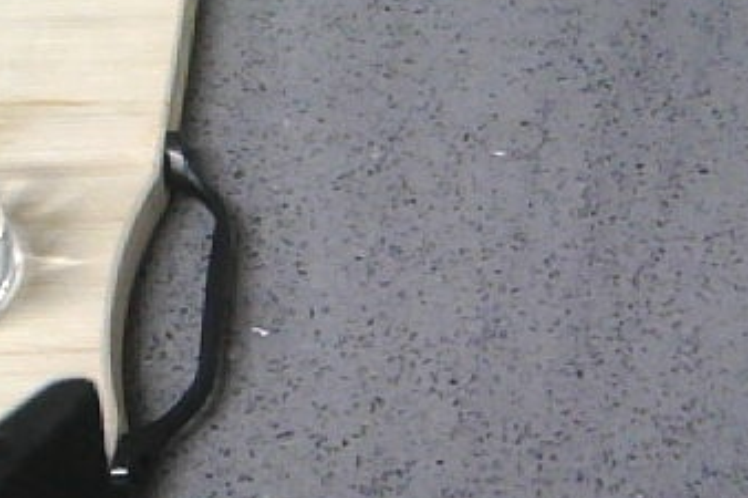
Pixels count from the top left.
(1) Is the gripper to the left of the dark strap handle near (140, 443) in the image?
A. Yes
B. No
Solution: B
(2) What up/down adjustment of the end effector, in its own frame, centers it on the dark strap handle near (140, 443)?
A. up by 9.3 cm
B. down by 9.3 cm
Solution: B
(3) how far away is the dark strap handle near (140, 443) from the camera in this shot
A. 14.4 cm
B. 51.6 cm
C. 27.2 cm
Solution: C
